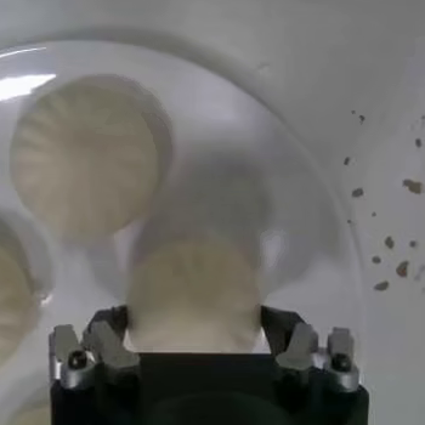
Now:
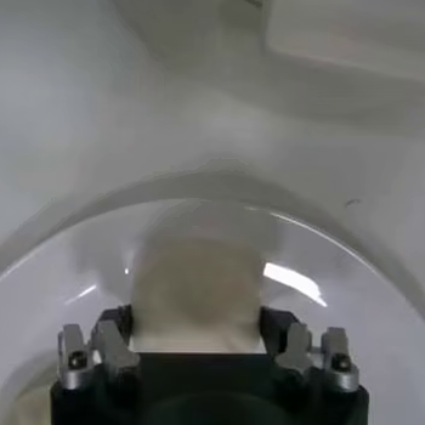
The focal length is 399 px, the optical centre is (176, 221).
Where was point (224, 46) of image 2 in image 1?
out of view
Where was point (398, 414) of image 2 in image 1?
[300, 271]
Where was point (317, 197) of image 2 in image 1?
[227, 60]
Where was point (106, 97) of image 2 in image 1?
out of view
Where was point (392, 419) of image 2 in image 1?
[294, 276]
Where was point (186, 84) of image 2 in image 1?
out of view
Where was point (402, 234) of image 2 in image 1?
[311, 101]
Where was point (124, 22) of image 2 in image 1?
out of view
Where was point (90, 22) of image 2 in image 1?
out of view
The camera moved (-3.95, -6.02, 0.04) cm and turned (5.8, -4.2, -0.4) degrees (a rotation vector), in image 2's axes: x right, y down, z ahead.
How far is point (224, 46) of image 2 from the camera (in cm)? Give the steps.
In image 1: out of view, so can't triangulate
Depth ≈ 26.5 cm
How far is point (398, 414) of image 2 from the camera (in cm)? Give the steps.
In image 1: (300, 271)
Lens distortion: small
Without the rotation = (300, 271) rotated by (-5.8, 4.2, 0.4) degrees = (335, 316)
Shift in y = 316 - 414 = -98 px
Pixels from centre = 316 - 221 = 95 px
Depth = (focal length × move down - pixels from centre × move ahead) / shift = (399 × (-6.02) - 95 × 0.04) / (-98) = (-2401.98 - 3.8) / (-98) = -2405.78 / (-98) = 24.5 cm
